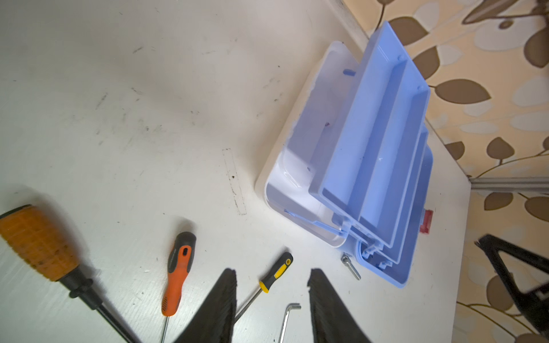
If the left and right halves of the photo were swapped, would the black shaft end up in the right half?
A) no
B) yes
B
For someone facing the camera, would it be right to tell them the black shaft is on their right compared to the silver hex key at (286, 321)?
A) yes
B) no
A
If someone wrongly assumed the silver bolt at (351, 267) and the black shaft were equally far from the camera, would they overestimate or underestimate how big the black shaft is compared with the silver bolt at (351, 267)?
A) overestimate
B) underestimate
A
A vertical partition drawn in the image halfway between the orange-and-black-handled screwdriver at (177, 273) and the slim yellow-and-black screwdriver at (280, 266) splits the picture in two. Which part holds the orange-and-black-handled screwdriver at (177, 273): left or right?
A) left
B) right
A
Would the part of the light blue tiered plastic case at (377, 133) survive a crop that discards the right half of the image?
A) yes
B) no
B
Does the orange-and-black-handled screwdriver at (177, 273) sit sideways between the silver hex key at (286, 321) and the image's left edge?
A) no
B) yes
B
